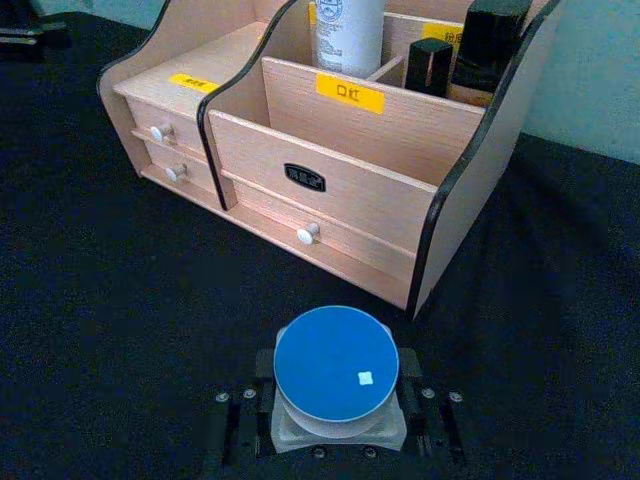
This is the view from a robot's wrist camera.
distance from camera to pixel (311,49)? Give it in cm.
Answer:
31.7
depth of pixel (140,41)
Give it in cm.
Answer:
62.0
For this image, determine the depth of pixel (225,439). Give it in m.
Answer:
0.120
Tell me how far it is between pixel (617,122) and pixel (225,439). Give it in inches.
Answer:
15.9
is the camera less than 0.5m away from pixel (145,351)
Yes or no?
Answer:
yes
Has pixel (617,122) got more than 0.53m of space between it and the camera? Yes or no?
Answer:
no
